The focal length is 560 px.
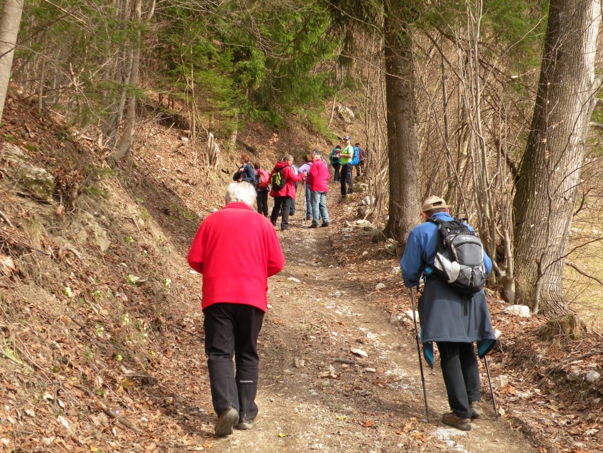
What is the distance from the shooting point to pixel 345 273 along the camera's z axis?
36.5ft

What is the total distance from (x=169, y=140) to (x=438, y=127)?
10.0 metres

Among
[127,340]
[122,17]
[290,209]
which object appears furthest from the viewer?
[290,209]

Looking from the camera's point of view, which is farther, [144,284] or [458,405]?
[144,284]

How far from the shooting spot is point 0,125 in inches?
239

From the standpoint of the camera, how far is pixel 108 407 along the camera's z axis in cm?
439

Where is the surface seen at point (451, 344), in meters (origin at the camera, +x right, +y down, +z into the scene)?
(1.25, 0.98, 4.70)

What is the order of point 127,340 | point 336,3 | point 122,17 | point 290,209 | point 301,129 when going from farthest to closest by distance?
1. point 301,129
2. point 290,209
3. point 336,3
4. point 122,17
5. point 127,340

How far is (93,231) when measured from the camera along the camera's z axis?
685 cm

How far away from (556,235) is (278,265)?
509 cm

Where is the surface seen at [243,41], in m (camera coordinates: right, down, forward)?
(-1.29, -4.10, 12.45)

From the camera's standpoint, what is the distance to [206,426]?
4703 millimetres

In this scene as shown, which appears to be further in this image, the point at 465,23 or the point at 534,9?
the point at 534,9

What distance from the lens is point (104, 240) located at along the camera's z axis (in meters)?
6.95

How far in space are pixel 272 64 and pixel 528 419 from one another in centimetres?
1030

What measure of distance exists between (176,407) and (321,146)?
28.0m

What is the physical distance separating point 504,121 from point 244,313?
5.40 metres

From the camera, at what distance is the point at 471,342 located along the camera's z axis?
15.4ft

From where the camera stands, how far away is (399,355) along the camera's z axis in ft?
22.4

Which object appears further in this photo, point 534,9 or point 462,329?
point 534,9

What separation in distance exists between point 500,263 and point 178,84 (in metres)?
10.3

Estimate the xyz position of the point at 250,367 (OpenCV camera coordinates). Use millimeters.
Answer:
(-411, 1147, 4570)

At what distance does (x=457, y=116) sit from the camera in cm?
1005
